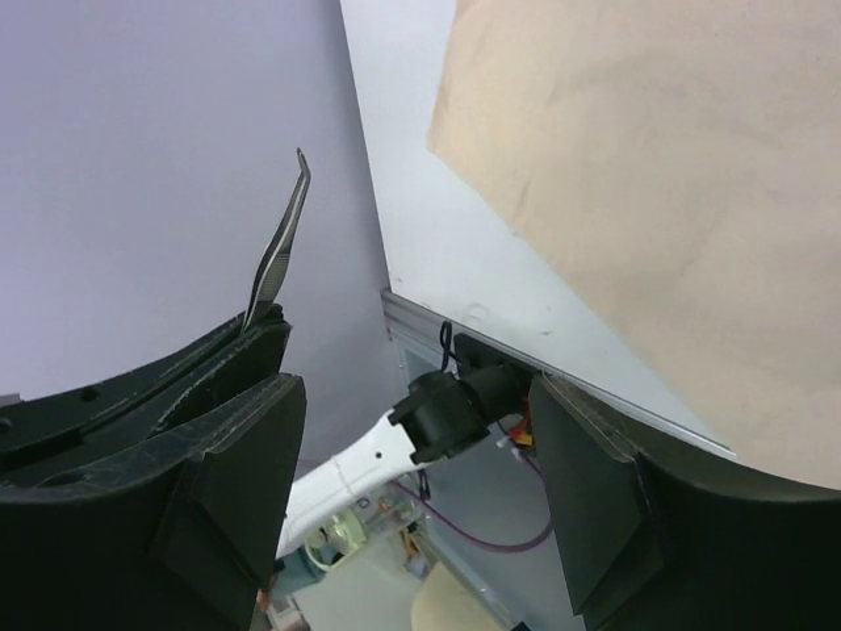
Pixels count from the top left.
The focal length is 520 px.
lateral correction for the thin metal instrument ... left
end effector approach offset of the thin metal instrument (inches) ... 1.8
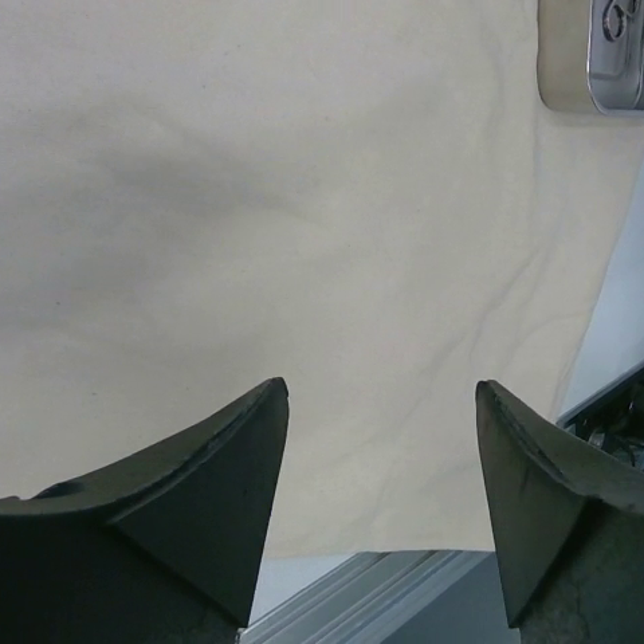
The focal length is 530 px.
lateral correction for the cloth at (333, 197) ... left
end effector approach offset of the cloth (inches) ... 5.9
